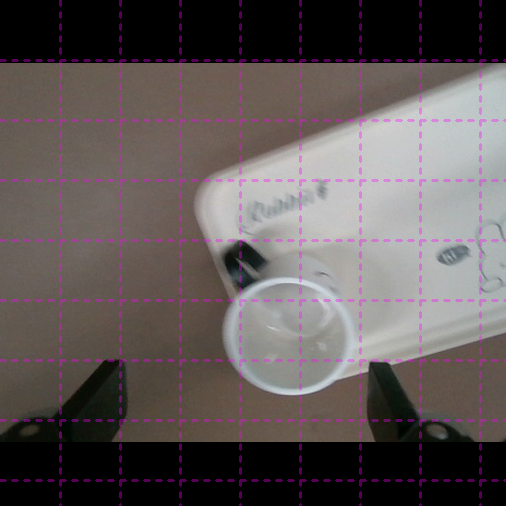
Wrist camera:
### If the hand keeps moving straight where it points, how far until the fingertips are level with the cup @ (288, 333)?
22.1cm ahead.

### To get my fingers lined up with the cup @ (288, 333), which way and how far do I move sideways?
2.4cm to the right, more or less.

